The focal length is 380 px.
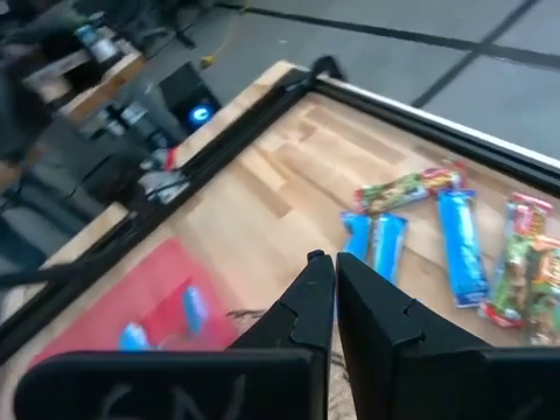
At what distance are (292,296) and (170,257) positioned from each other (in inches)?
19.11

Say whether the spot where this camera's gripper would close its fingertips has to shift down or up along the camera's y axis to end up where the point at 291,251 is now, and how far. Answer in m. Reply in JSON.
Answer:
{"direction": "down", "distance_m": 0.035}

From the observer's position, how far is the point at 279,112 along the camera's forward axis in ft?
2.263

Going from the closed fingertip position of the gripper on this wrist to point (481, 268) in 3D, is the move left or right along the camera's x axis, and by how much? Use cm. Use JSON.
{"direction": "right", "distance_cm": 16.7}

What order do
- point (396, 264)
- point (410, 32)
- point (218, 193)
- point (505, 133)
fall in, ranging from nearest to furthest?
point (396, 264), point (218, 193), point (505, 133), point (410, 32)

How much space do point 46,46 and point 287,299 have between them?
1.131 ft

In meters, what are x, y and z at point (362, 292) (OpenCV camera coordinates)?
(0.017, 0.017, 0.079)

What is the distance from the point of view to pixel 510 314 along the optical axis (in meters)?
0.298

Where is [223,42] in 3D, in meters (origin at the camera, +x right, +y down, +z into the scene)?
(-0.532, -1.588, 3.624)

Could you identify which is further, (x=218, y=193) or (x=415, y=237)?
(x=218, y=193)

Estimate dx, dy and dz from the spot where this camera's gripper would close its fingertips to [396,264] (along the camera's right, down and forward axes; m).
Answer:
(0.102, 0.038, 0.275)

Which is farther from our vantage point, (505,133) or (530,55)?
(530,55)

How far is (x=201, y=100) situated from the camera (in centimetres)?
197.2

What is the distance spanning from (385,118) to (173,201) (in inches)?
14.81

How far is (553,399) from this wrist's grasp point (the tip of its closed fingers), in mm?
75

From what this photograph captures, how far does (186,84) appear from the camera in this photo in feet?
6.637

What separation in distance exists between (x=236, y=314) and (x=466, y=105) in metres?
1.556

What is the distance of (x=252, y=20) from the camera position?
3.643 m

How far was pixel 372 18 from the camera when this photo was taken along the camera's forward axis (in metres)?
2.514

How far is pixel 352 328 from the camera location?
8.3 centimetres

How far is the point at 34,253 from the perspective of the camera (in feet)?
5.951

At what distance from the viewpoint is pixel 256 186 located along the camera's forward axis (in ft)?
1.985

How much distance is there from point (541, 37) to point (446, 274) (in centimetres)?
183.3

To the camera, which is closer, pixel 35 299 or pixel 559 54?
pixel 35 299

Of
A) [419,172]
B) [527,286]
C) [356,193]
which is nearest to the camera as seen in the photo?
[527,286]

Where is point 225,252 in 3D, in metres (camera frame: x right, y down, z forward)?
(-0.076, 0.060, 0.546)

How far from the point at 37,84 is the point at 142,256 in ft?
1.219
